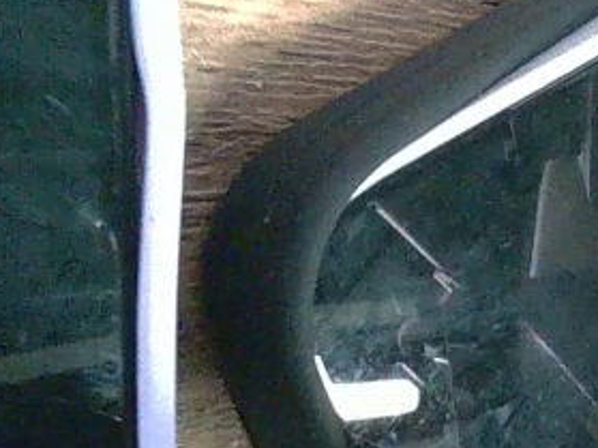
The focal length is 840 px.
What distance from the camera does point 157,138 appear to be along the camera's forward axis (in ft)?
0.208

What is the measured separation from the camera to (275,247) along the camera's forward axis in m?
0.067

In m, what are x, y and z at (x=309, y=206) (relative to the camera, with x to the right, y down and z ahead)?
(0.001, -0.001, 0.067)

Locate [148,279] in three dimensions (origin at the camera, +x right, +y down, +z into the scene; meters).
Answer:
(-0.011, 0.004, 0.064)

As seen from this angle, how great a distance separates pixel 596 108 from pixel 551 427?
0.035 metres

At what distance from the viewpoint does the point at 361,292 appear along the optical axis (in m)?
0.071

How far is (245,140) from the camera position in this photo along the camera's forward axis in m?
0.075

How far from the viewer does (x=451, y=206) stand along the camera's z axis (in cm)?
7.5

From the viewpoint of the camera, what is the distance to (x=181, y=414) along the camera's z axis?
0.074 metres

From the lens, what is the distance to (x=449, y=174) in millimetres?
74

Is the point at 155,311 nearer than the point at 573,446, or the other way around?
the point at 155,311

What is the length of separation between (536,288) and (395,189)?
0.074 ft

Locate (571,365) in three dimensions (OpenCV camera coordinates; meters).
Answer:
(0.030, 0.016, 0.089)

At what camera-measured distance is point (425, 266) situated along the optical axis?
0.244ft

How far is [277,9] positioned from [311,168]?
0.049ft

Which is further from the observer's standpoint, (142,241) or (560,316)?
(560,316)

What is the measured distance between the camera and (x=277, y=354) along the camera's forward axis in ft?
0.226

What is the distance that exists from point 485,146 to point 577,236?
18mm

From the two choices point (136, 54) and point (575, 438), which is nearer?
point (136, 54)
